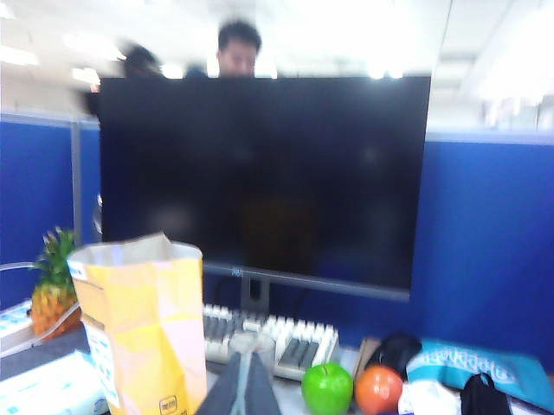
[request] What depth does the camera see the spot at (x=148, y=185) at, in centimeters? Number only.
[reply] 77.6
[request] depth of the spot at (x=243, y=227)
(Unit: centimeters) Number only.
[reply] 72.8
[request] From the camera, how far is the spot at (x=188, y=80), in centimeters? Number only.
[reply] 72.8
